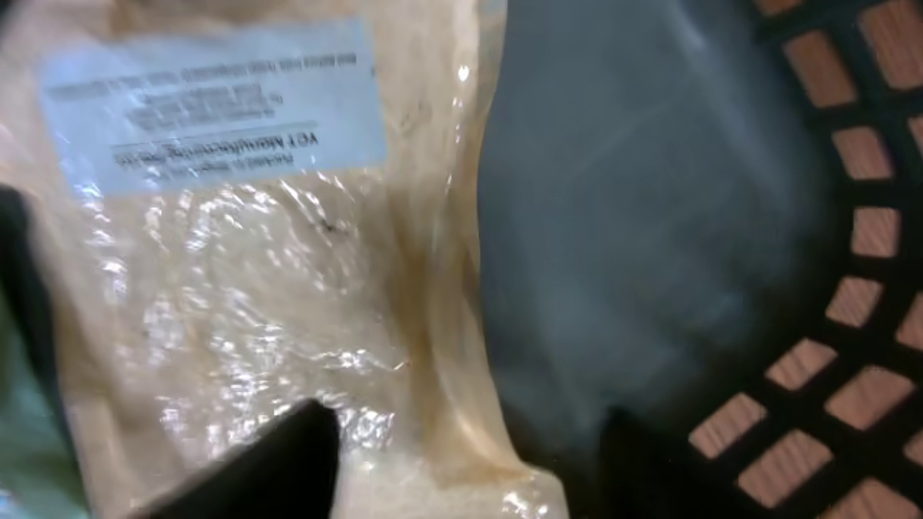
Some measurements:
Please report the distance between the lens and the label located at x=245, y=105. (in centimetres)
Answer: Around 15.0 centimetres.
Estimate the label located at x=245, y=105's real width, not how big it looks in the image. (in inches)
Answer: Around 1.8 inches.
